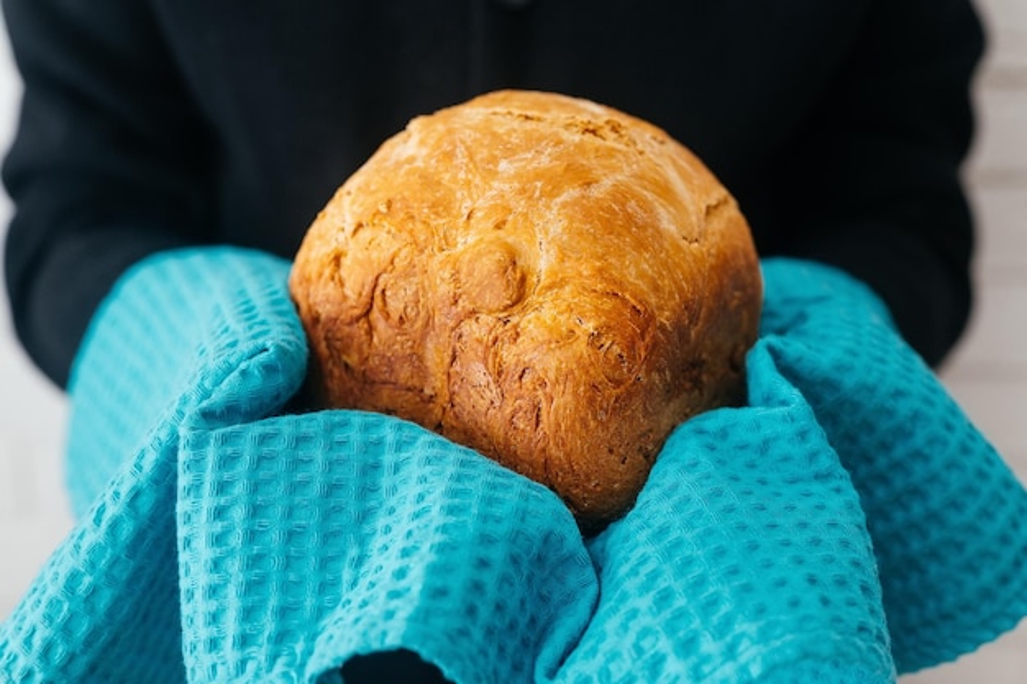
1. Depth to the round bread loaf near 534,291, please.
about 55.3 centimetres
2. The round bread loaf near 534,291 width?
about 17.0 centimetres
